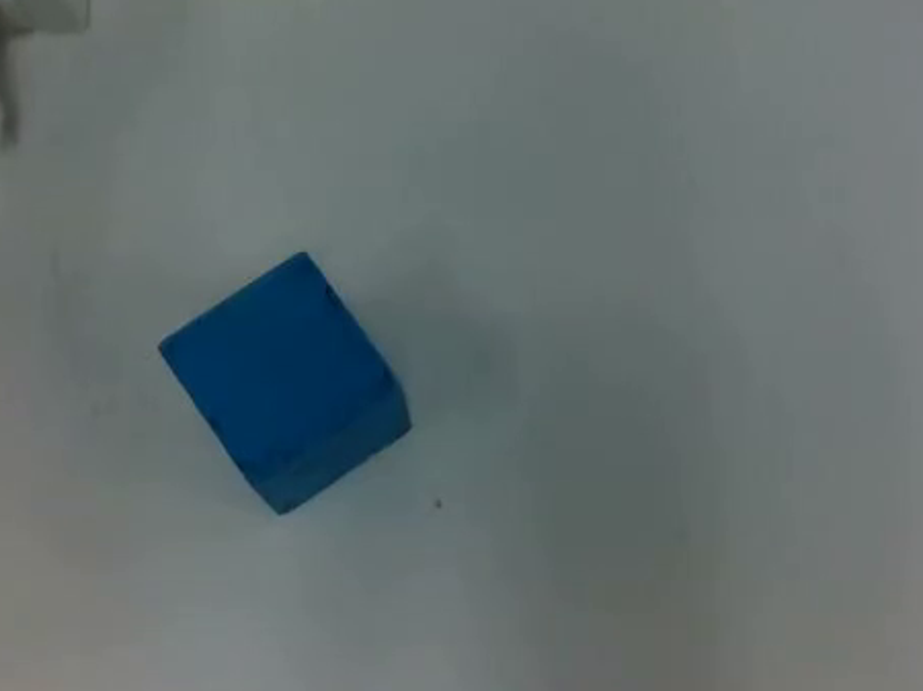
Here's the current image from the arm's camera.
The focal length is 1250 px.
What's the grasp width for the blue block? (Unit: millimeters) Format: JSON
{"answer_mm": 49}
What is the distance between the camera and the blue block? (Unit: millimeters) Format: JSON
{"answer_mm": 338}
